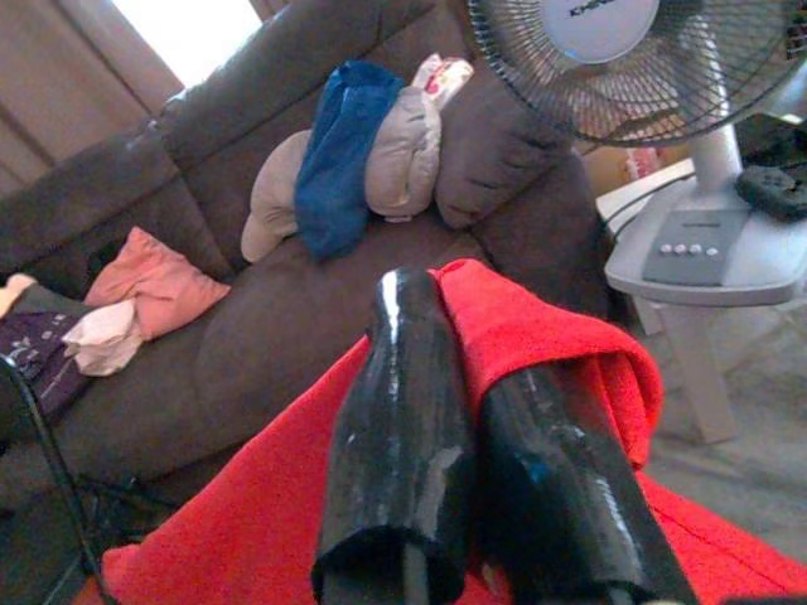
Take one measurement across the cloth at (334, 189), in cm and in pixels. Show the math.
Real size ≈ 42.8 cm
Endpoints: (317, 257), (368, 63)
Size in pixels = √((368 − 317)² + (257 − 63)²) = 201 px
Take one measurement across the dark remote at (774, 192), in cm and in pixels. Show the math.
Real size ≈ 5.2 cm
Endpoints: (765, 211), (784, 173)
Size in pixels = √((784 − 765)² + (211 − 173)²) = 42 px
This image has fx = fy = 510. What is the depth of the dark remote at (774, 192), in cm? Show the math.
Distance = focal length × real size / size in pixels = 510 × 5.2 / 42 = 63.1 cm
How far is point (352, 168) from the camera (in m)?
1.015
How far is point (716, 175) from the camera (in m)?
0.680
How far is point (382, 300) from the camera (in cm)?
8.2
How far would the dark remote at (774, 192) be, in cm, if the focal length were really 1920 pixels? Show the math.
Distance = focal length × real size / size in pixels = 1920 × 5.2 / 42 = 237.7 cm
